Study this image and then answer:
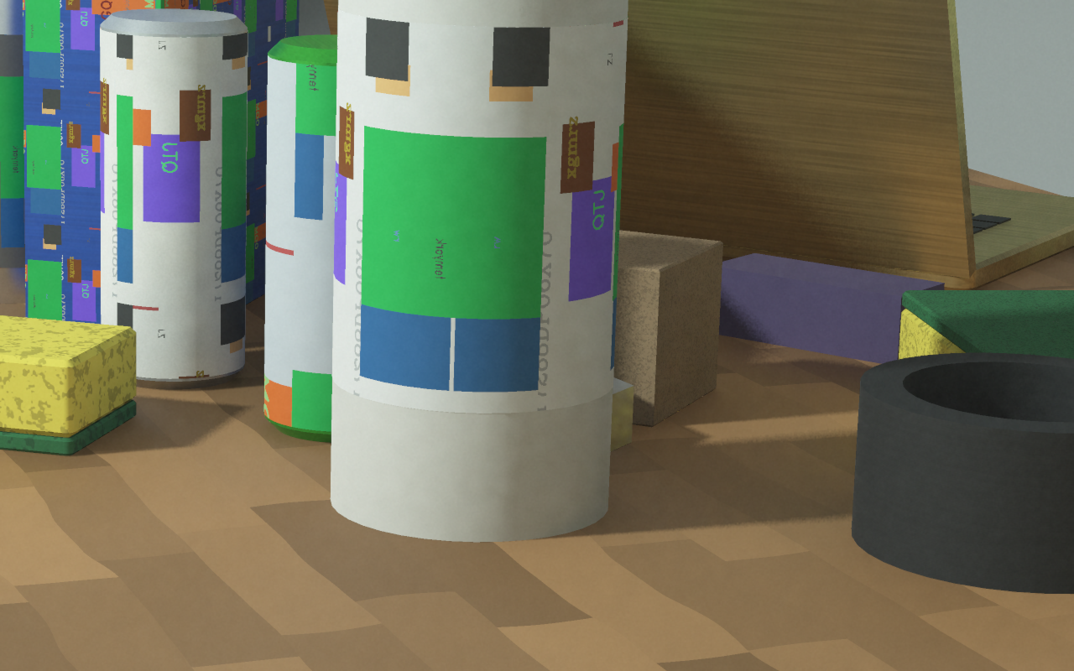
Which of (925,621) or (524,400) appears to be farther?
(524,400)

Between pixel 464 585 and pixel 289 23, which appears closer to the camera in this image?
pixel 464 585

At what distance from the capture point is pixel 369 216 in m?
0.802

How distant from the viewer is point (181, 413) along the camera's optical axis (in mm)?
949

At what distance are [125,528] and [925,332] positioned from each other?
1.030ft

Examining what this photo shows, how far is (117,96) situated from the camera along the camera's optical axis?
0.962 meters

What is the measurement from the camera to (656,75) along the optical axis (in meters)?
1.225

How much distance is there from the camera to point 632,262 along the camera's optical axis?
37.45 inches

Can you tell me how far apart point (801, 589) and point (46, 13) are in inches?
15.89

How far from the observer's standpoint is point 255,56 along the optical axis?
111.2 centimetres

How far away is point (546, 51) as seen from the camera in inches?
30.80

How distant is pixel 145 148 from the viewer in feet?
3.148

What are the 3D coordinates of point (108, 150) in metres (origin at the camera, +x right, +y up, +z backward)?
(-0.154, 0.067, -0.970)

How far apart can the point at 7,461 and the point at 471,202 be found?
197 mm

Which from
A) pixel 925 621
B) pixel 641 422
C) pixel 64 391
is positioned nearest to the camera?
pixel 925 621

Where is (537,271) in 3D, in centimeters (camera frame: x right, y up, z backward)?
(0.0, 1.9, -79.6)

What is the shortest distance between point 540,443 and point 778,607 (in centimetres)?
9.5
